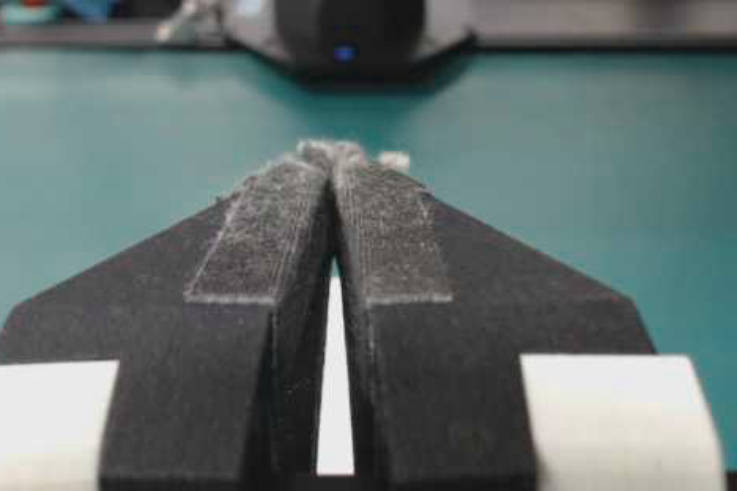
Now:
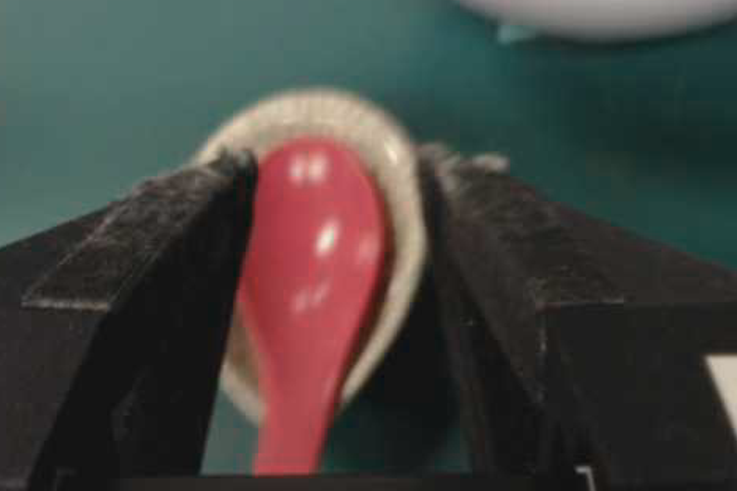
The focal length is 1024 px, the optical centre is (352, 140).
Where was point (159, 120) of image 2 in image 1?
out of view
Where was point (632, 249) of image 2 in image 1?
on the gripper
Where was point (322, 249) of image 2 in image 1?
out of view
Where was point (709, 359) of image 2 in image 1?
on the gripper
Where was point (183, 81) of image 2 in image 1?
out of view
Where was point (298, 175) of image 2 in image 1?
out of view
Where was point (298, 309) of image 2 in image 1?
out of view
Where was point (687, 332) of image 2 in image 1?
on the gripper
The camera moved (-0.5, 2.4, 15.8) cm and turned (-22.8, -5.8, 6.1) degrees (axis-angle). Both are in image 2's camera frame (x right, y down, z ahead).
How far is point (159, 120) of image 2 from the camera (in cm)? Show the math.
Same point in image 1: out of view, so can't triangulate
Estimated depth ≈ 30.7 cm
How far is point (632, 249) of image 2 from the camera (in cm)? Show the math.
Same point in image 1: it moves with the camera, so can't triangulate
Estimated depth ≈ 10.8 cm
